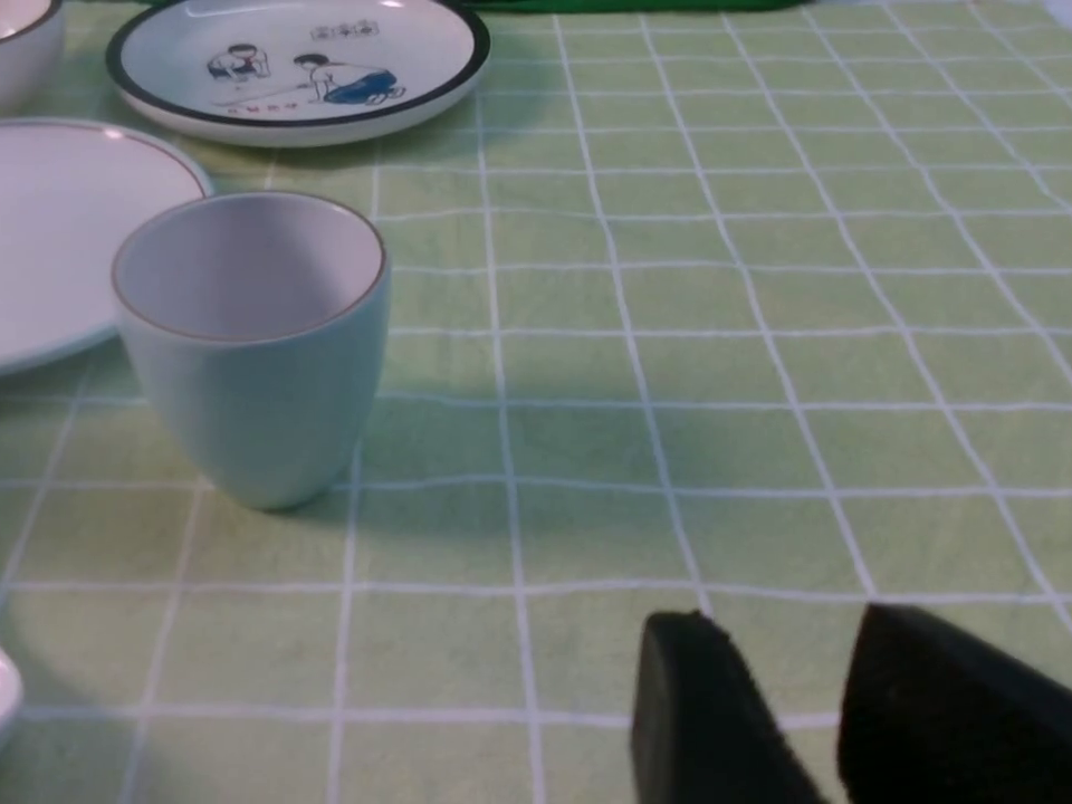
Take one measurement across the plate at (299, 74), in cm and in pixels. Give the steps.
Real size ≈ 17.8 cm
Edge pixels: (111, 73), (479, 73)
Size in the image = 479 - 111 = 368 px
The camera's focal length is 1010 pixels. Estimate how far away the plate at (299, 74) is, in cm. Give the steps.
Depth = focal length × real size / size in the image = 1010 × 17.8 / 368 = 48.9 cm
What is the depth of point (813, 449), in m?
0.325
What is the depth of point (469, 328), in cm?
37.4
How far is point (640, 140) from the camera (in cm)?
48.0
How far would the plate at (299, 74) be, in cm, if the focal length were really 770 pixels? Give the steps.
Depth = focal length × real size / size in the image = 770 × 17.8 / 368 = 37.2 cm
